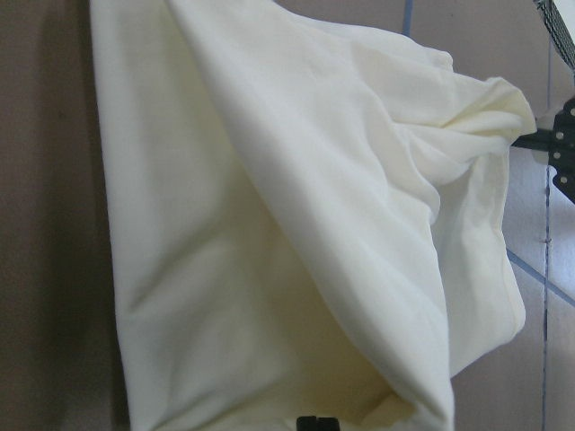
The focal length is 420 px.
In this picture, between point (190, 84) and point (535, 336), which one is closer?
point (190, 84)

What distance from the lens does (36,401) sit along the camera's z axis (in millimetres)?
130

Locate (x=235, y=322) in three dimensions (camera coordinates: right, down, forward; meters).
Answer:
(-0.022, 0.044, 0.176)

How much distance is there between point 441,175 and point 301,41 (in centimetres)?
11.8

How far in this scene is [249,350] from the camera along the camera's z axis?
177 millimetres

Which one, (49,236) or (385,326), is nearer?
(49,236)

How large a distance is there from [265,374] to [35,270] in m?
0.10

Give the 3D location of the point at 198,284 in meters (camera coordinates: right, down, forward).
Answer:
(-0.036, 0.027, 0.168)

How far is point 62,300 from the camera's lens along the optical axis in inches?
5.41

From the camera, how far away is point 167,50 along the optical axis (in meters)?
0.17

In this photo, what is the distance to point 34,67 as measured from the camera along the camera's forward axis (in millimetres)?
136

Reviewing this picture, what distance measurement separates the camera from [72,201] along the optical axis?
0.465 feet

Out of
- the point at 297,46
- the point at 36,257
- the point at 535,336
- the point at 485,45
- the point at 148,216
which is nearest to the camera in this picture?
the point at 36,257

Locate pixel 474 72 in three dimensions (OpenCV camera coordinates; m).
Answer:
(0.188, -0.146, 0.419)

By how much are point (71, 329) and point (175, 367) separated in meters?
0.04

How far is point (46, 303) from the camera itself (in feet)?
0.44

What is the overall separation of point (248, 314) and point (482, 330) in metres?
0.22

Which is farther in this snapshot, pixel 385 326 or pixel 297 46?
pixel 297 46

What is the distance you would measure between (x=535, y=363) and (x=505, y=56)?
36.6 cm

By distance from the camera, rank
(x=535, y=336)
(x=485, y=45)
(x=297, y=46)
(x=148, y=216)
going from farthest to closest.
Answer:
(x=535, y=336)
(x=485, y=45)
(x=297, y=46)
(x=148, y=216)

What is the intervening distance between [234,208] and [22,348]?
8.9 cm

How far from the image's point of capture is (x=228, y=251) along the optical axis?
17.7cm

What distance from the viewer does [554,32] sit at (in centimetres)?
69.2
